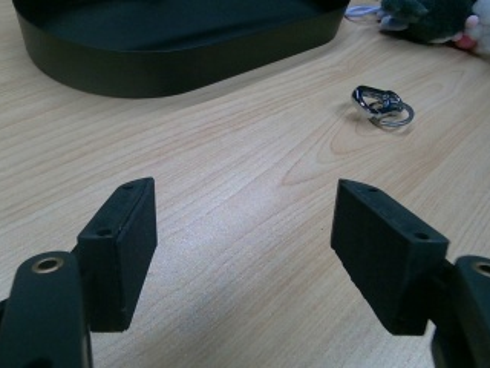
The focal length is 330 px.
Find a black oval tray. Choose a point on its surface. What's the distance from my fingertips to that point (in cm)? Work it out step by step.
Where the fingertips would meet: pixel (241, 206), depth ≈ 11.4 cm
Black oval tray: pixel (175, 51), depth ≈ 19.5 cm
Forward = object depth − fingertip depth = 19.5 − 11.4 = 8.1 cm
Right of the fingertips ≈ -3.2 cm
Down from the fingertips ≈ -8.6 cm
Distance = √(forward² + right² + down²) = √(8.1² + (-3.2)² + (-8.6)²) = 12.2 cm
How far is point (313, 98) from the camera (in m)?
0.235
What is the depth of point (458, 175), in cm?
20.0
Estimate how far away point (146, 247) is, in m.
0.089
